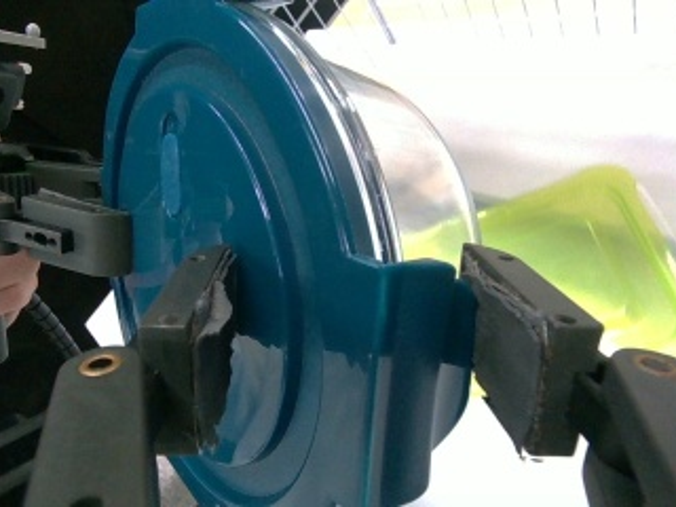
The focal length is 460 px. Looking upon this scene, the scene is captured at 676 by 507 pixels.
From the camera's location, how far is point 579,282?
262 mm

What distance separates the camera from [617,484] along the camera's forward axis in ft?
0.212

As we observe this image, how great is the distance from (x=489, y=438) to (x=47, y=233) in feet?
0.819

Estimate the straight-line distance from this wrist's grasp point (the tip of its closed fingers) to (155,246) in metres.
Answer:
0.082

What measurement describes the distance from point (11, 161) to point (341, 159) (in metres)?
0.199

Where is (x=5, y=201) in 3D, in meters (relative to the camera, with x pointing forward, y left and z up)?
(0.153, 0.117, 0.018)

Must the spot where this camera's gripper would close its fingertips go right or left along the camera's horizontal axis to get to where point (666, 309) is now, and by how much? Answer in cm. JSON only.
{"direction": "right", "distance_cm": 14.7}

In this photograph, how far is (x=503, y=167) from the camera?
1.140 feet

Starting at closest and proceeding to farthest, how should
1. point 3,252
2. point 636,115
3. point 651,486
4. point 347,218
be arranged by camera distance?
point 651,486, point 347,218, point 3,252, point 636,115

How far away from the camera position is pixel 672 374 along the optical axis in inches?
2.63

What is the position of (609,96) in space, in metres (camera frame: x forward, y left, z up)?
(0.331, -0.188, 0.110)

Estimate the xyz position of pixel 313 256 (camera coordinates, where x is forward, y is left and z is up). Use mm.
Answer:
(86, 5, -1)

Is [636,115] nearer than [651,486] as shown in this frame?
No

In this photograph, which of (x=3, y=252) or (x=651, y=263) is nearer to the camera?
(x=3, y=252)

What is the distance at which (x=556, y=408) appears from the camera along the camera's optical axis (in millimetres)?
71

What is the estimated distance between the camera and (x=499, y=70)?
1.300 feet

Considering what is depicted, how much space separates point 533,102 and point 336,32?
29.7 centimetres

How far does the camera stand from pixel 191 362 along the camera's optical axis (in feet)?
0.216

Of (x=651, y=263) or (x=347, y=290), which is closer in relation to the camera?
(x=347, y=290)

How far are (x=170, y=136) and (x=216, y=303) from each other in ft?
0.247

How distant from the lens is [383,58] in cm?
49.6

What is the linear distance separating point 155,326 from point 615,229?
0.837 feet

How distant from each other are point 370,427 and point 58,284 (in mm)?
1262

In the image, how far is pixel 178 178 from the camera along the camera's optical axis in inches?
5.24

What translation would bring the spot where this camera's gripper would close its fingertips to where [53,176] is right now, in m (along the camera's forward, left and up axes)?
(0.094, 0.135, 0.043)

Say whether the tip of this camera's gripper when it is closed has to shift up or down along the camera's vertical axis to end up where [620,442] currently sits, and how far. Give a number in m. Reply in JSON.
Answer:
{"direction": "down", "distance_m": 0.019}

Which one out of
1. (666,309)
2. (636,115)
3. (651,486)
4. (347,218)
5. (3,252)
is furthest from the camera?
(636,115)
